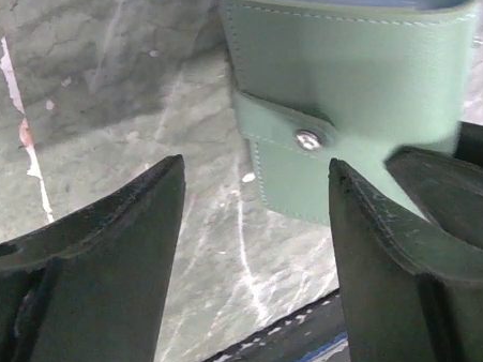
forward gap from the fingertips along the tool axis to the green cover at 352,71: 1.8 centimeters
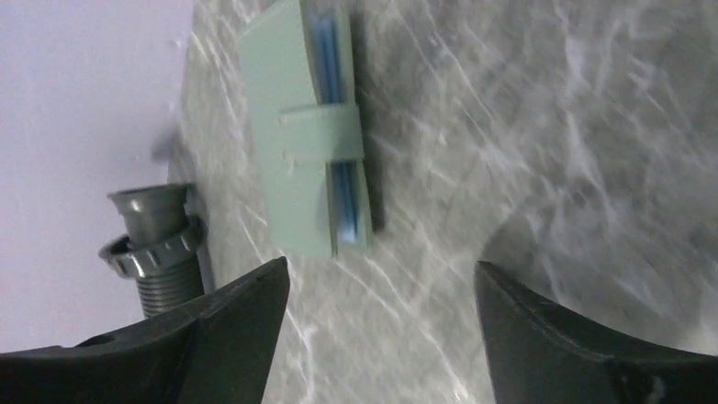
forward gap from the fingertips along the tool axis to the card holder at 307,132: 4.8 centimeters
